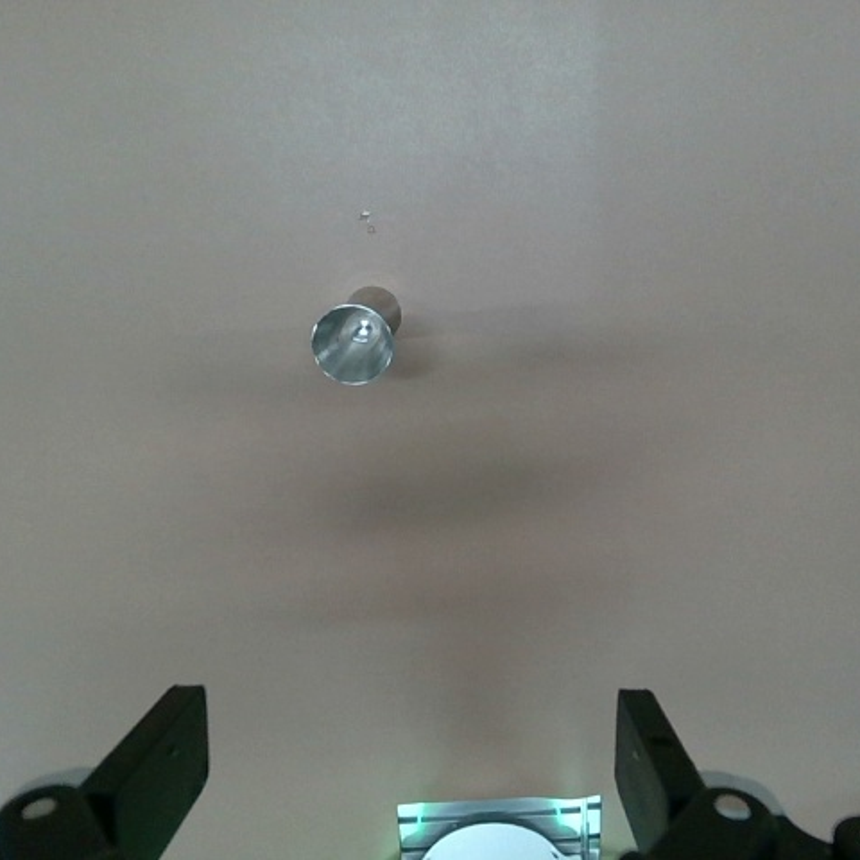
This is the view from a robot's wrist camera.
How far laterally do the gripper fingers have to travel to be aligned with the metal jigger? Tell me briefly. Best guess: 5.3 cm to the left.
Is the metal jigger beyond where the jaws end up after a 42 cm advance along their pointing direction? no
